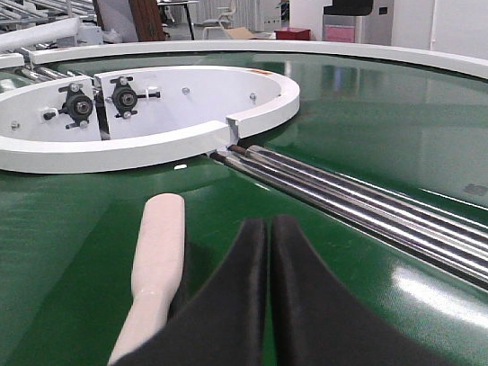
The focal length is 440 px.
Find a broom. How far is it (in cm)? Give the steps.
Location: (158, 244)
Edges: (131, 277), (177, 287)
Apparent size = √((177 - 131)² + (287 - 277)²) = 47 px
Real size ≈ 3.4 cm
Depth = focal length × real size / apparent size = 440 × 3.4 / 47 = 31.8 cm
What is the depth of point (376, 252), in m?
0.423
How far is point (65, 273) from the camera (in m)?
0.410
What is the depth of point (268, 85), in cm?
100.2
